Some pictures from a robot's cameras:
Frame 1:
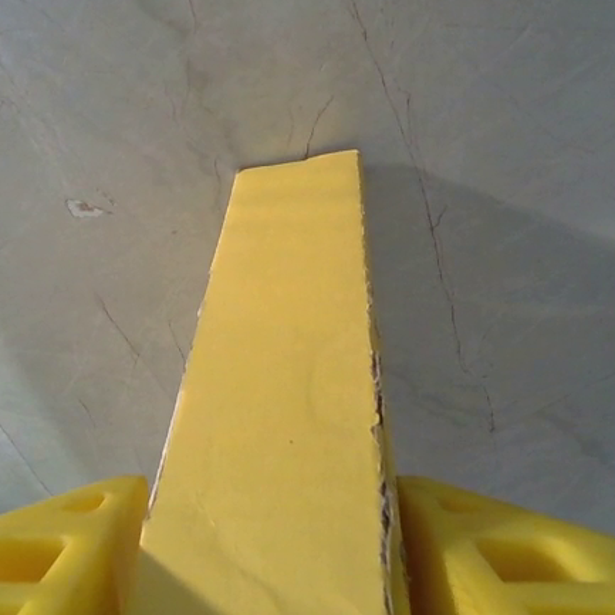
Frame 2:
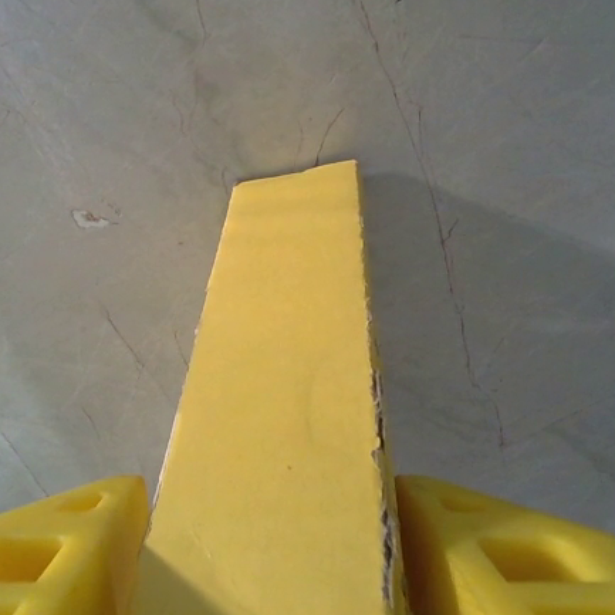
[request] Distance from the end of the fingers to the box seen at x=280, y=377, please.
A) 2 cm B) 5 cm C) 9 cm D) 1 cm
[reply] A) 2 cm
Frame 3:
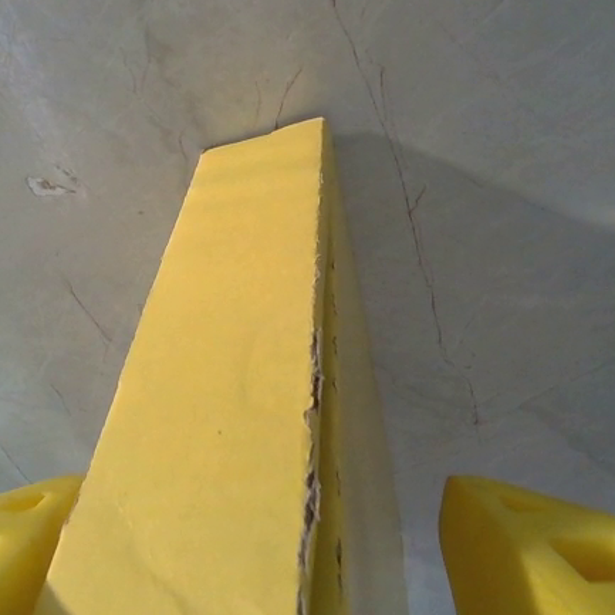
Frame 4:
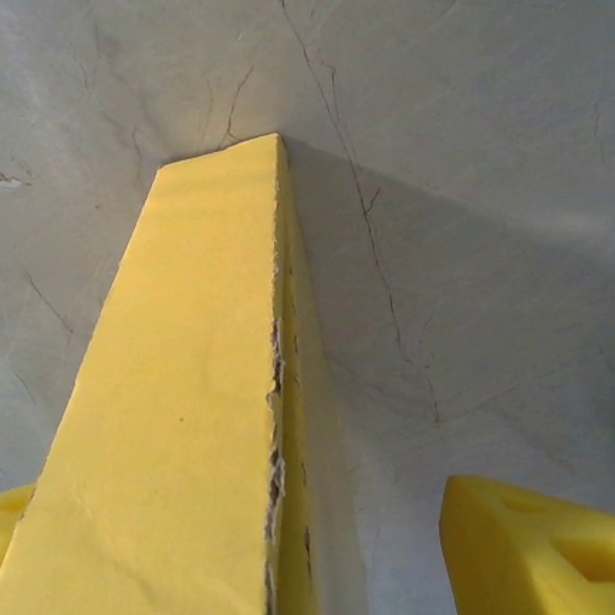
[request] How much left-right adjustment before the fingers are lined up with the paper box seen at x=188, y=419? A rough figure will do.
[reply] Left by 1 cm
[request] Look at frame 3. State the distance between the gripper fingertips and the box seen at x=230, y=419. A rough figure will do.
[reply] 3 cm
